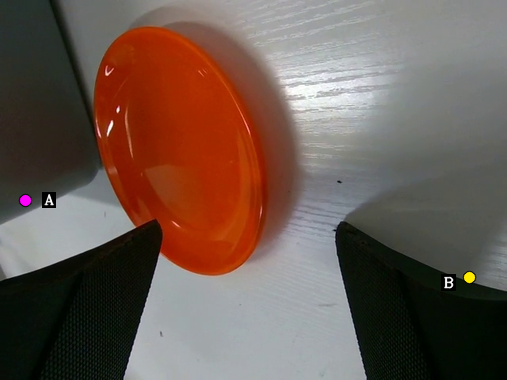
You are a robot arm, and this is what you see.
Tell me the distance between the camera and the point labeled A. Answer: 9 inches.
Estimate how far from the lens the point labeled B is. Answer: 5 inches.
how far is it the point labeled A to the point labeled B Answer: 11 inches.
